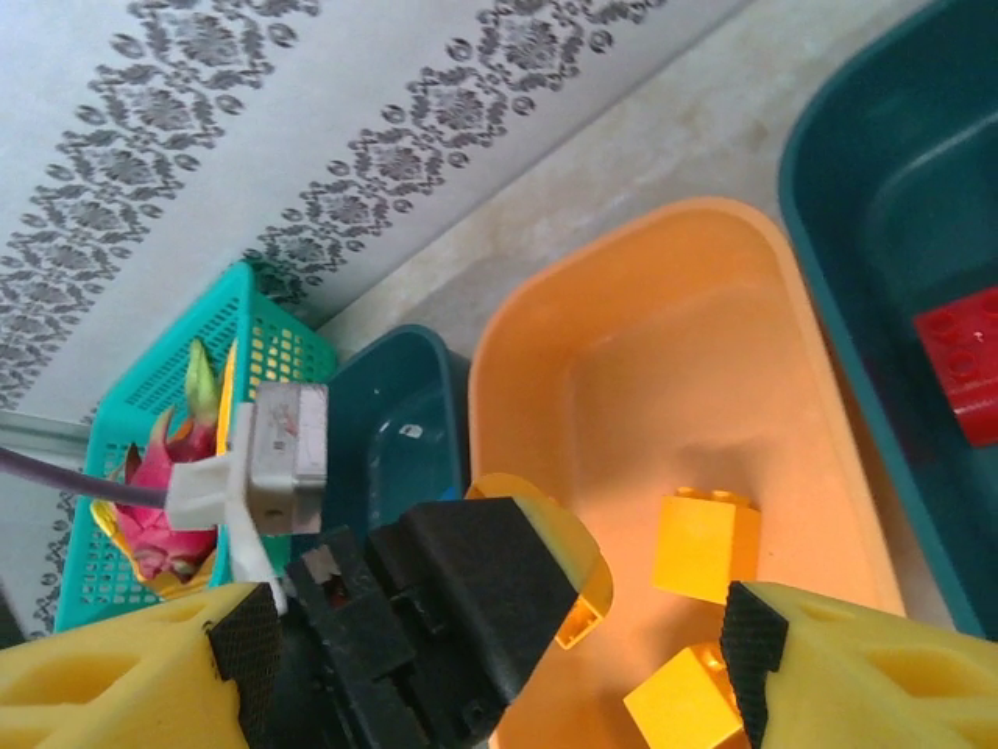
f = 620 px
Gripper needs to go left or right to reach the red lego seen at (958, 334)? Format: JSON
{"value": "right"}
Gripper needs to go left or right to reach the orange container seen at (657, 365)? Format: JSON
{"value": "right"}
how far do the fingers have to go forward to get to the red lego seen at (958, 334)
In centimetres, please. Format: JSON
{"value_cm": 12.9}
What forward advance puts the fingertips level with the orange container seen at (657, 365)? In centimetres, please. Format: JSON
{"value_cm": 21.8}
